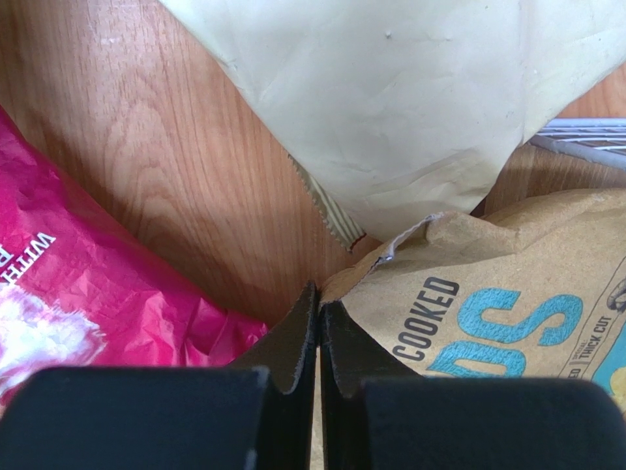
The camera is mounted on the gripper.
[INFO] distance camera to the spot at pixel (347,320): 0.109 m
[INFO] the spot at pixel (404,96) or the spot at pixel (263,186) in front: the spot at pixel (404,96)
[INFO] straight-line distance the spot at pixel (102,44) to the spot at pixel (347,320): 0.119 m
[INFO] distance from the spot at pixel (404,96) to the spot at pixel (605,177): 0.122 m
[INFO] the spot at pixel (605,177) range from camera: 0.194 m
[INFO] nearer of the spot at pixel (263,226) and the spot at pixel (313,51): the spot at pixel (313,51)
